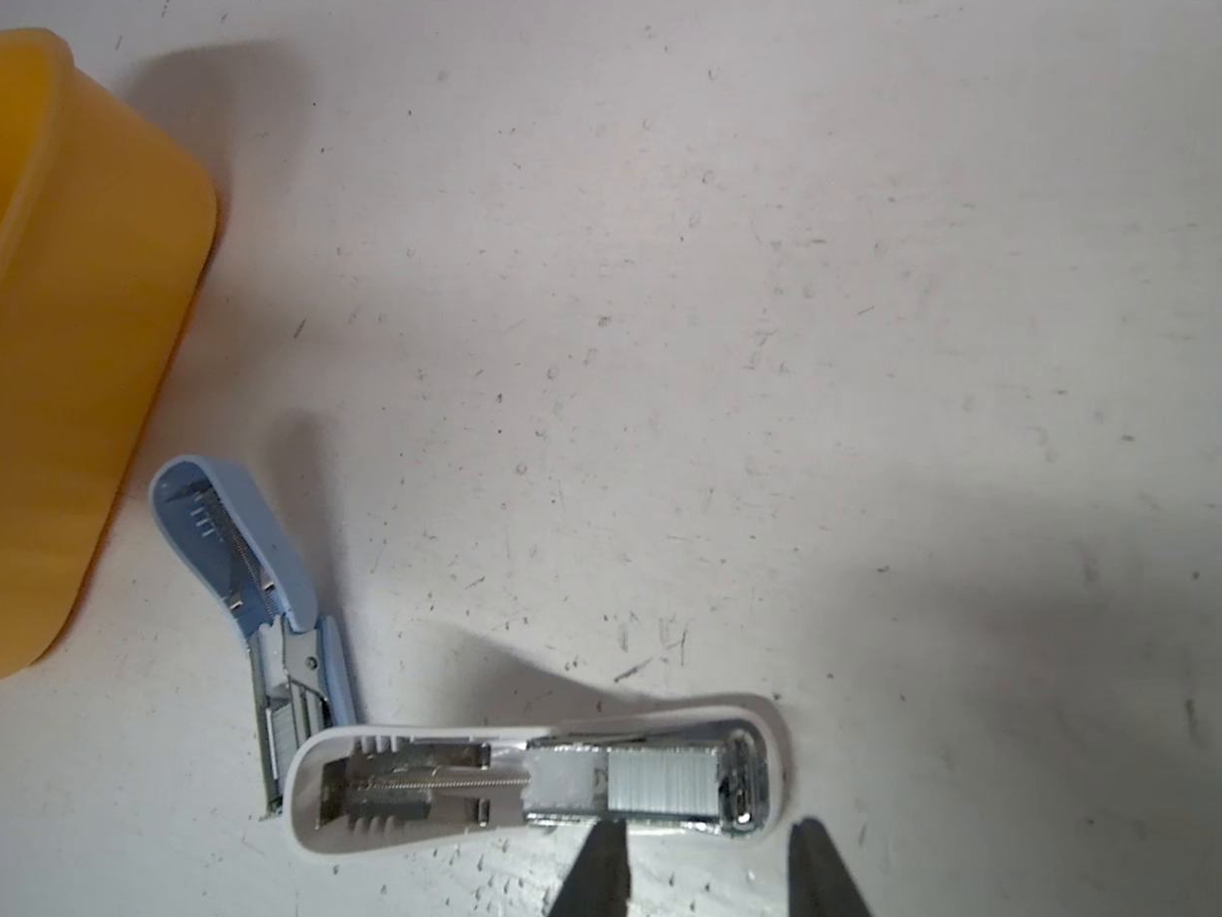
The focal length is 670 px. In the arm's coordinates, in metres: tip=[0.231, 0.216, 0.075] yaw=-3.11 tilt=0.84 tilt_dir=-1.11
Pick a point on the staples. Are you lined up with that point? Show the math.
Staples: pixel (662, 778)
Spot straight below the gripper: (816, 785)
Offset right in the picture ≈ -0.033 m
Offset up in the picture ≈ 0.001 m
Picture right, in the arm's axes = (cos(yaw), sin(yaw)) = (cos(-3.11), sin(-3.11)) = (-1.000, -0.032)
Picture up, in the arm's axes = (-sin(yaw), cos(yaw)) = (0.032, -1.000)
Move = offset right × picture right + offset up × picture up = -0.033 × (-1.000, -0.032) + 0.001 × (0.032, -1.000) = (0.033, 0.000) m
Goal = tip + move = (0.231, 0.216) + (0.033, 0.000) = (0.264, 0.216) m
Distance to move = √(0.033² + 0.000²) = 0.033 m
Lined up (within 0.02 m)? 0.033 ≥ 0.02, so no
